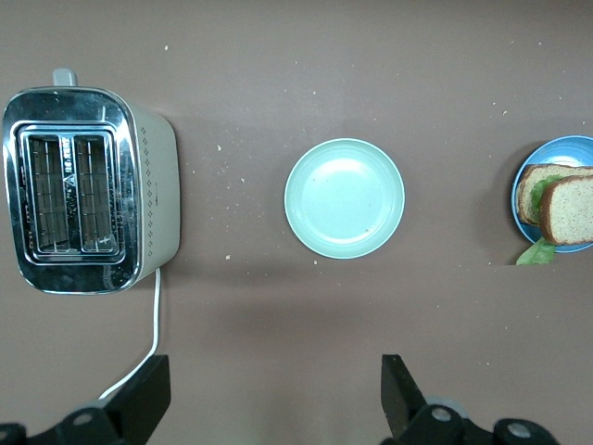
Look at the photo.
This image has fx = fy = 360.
gripper-frame offset to the toaster: 0.247 meters left / 0.108 meters up / 0.286 meters forward
